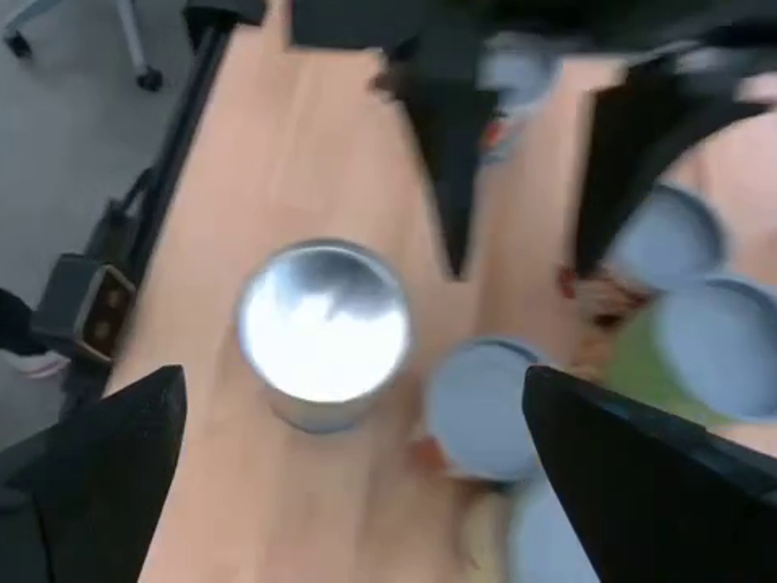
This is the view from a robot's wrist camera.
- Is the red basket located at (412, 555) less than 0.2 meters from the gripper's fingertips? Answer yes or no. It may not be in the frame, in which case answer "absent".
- absent
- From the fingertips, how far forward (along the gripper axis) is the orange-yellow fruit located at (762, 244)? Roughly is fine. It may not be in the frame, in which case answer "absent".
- absent
